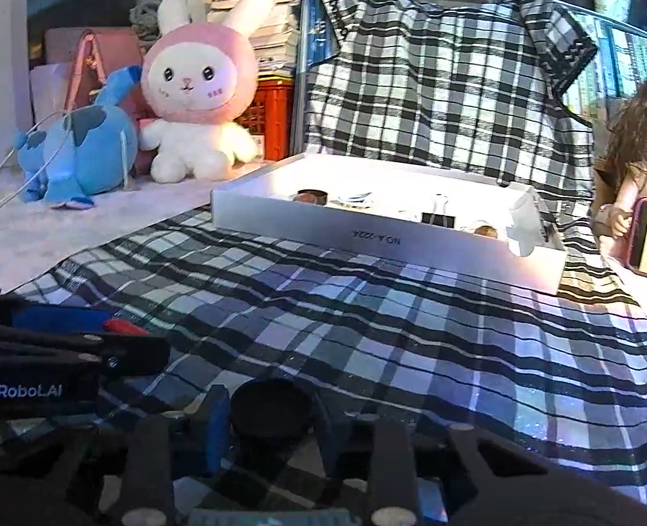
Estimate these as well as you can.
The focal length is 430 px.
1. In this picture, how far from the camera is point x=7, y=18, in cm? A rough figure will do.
~47 centimetres.
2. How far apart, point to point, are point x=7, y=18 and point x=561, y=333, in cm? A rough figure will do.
~83 centimetres.
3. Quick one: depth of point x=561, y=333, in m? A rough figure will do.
~0.25 metres.
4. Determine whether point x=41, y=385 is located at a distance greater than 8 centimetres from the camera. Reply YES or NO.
YES.
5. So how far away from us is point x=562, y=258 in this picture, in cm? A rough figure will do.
~29 centimetres.
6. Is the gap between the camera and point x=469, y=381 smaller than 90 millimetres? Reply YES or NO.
NO.
